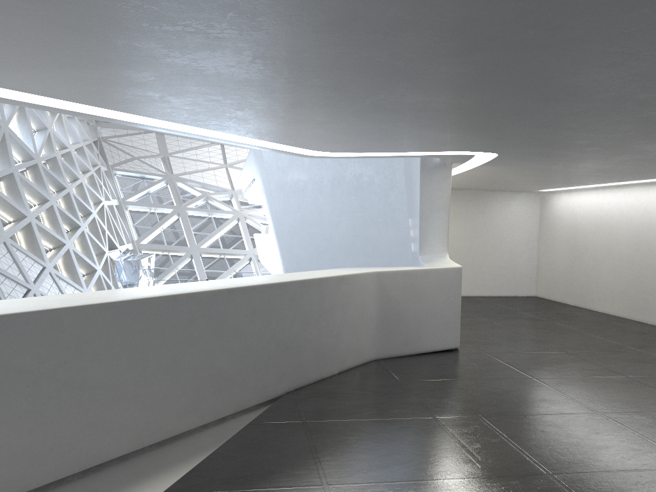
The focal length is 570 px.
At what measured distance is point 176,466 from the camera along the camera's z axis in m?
6.07

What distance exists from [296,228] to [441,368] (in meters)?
11.7

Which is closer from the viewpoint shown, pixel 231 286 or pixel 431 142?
pixel 231 286

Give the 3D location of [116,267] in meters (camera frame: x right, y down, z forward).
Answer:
(-14.29, 1.45, 38.47)

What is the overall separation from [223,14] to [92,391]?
13.3 ft

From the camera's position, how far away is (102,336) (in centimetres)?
585

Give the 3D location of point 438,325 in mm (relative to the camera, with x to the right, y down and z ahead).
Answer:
(2214, 1598, 11380)

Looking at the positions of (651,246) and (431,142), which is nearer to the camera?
(431,142)

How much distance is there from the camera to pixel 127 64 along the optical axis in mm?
4698

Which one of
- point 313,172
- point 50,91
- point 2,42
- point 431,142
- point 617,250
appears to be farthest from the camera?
point 313,172

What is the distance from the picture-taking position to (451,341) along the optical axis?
1157cm

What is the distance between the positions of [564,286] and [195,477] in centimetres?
1672

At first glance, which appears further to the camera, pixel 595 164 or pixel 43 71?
pixel 595 164

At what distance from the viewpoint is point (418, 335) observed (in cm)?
1113

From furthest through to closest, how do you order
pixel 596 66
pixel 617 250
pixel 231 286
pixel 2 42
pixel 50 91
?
pixel 617 250, pixel 231 286, pixel 50 91, pixel 596 66, pixel 2 42

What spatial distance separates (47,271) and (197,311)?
22.6m

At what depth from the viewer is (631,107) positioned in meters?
6.30

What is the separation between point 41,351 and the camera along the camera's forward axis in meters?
5.32

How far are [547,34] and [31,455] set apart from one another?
5679 millimetres

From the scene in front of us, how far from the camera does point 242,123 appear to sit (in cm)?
716

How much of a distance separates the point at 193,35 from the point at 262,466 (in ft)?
13.9

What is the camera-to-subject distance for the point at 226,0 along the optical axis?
11.3ft

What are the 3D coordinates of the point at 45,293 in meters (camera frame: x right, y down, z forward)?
(-12.01, 2.03, 24.12)
